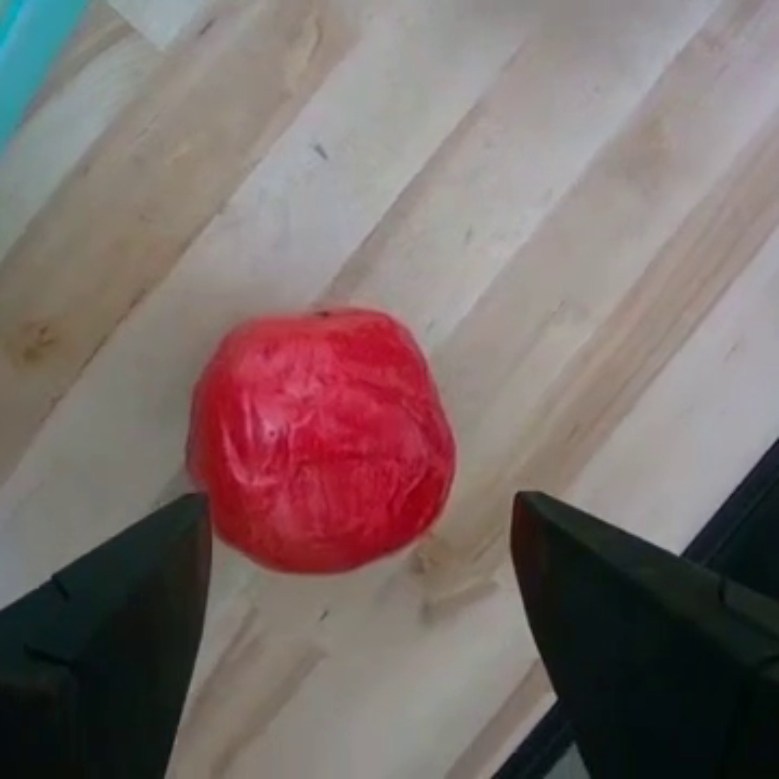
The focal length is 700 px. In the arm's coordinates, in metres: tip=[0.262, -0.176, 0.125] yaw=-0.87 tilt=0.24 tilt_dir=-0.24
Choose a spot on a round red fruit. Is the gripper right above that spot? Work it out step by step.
Round red fruit: pixel (321, 440)
Going straight down, the gripper lands at: (294, 417)
Error right in the picture ~ 0.005 m
Error up in the picture ~ -0.006 m
Picture right, in the arm's axes = (cos(yaw), sin(yaw)) = (cos(-0.87), sin(-0.87)) = (0.645, -0.764)
Picture up, in the arm's axes = (-sin(yaw), cos(yaw)) = (0.764, 0.645)
Move = error right * picture right + error up * picture up = 0.005 * (0.645, -0.764) + (-0.006) * (0.764, 0.645) = (-0.001, -0.008) m
Target = tip + move = (0.262, -0.176) + (-0.001, -0.008) = (0.261, -0.184) m
Distance to move = sqrt((-0.001)**2 + (-0.008)**2) = 0.008 m
Lined up (within 0.02 m)? 0.008 < 0.02, so yes
